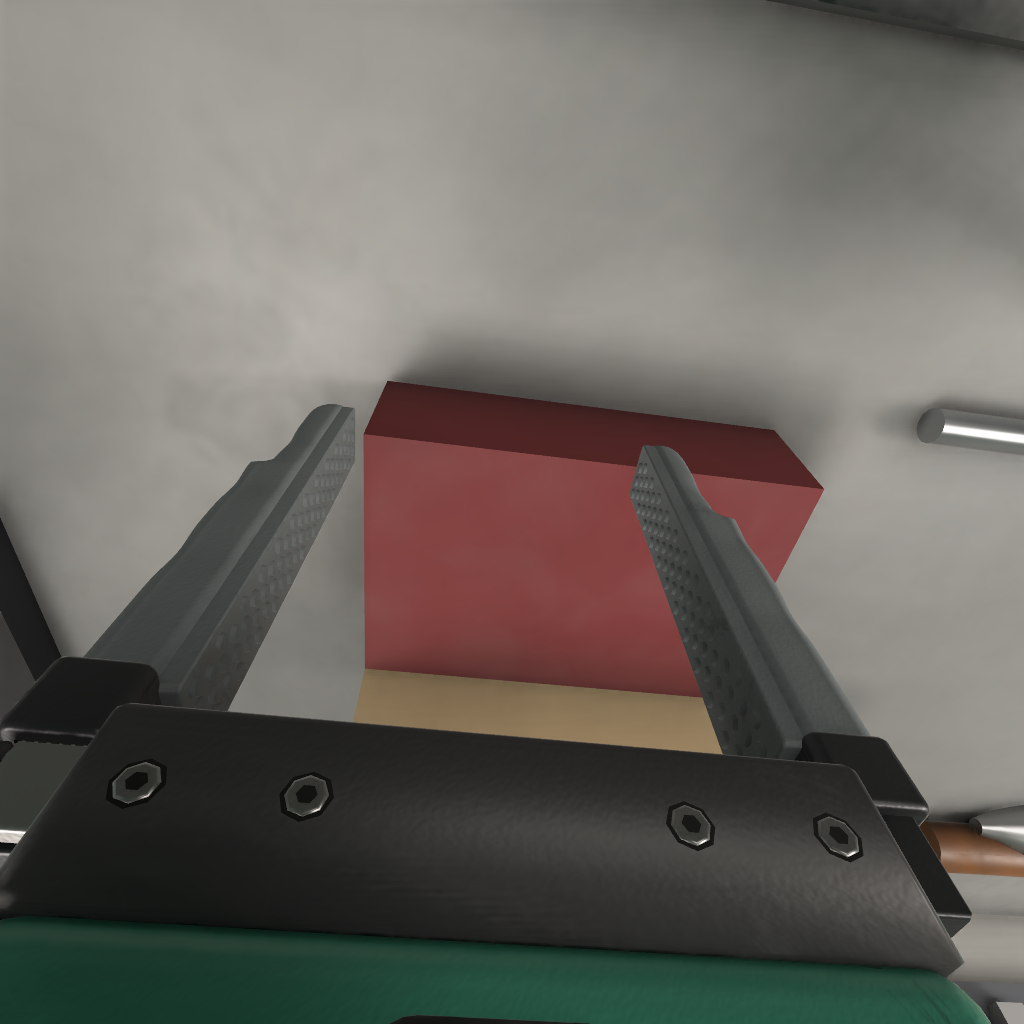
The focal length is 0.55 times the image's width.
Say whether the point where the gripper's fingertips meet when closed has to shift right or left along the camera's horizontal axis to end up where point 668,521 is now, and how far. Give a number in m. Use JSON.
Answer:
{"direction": "right", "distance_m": 0.041}

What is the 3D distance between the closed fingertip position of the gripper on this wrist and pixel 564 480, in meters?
0.06

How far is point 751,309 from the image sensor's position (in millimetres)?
240

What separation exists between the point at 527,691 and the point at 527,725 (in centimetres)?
1.8

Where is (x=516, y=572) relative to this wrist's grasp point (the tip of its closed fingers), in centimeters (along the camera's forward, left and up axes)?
(8.5, -0.6, -4.4)

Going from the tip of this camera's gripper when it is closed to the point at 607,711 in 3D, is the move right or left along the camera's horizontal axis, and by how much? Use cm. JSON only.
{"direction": "right", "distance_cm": 5.2}

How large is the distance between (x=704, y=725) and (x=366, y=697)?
0.17m

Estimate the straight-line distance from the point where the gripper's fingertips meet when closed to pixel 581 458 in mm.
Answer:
63

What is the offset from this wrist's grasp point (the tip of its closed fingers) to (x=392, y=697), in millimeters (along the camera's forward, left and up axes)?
(111, 53, -106)

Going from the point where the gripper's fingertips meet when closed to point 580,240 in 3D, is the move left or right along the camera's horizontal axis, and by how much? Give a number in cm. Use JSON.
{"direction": "right", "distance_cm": 3.1}

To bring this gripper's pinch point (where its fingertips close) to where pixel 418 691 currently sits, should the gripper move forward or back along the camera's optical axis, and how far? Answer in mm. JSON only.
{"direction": "forward", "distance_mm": 115}

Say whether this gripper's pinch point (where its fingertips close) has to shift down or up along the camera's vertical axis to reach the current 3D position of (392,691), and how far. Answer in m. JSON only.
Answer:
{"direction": "down", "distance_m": 0.104}

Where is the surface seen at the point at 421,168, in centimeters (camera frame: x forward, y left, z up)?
(21.1, 3.3, 12.5)

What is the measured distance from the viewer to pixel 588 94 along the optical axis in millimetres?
199

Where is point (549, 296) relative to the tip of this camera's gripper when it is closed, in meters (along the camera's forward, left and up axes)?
(0.069, -0.019, 0.071)

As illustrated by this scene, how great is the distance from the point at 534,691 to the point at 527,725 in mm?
18

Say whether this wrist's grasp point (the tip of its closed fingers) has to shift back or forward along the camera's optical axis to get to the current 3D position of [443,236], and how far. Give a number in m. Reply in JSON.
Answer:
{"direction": "forward", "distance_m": 0.056}

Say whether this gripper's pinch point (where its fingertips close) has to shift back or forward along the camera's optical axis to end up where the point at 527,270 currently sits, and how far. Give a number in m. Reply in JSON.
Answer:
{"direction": "forward", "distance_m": 0.064}

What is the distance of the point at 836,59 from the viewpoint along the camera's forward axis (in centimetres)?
19.4

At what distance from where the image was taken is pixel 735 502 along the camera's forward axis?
9.14 inches
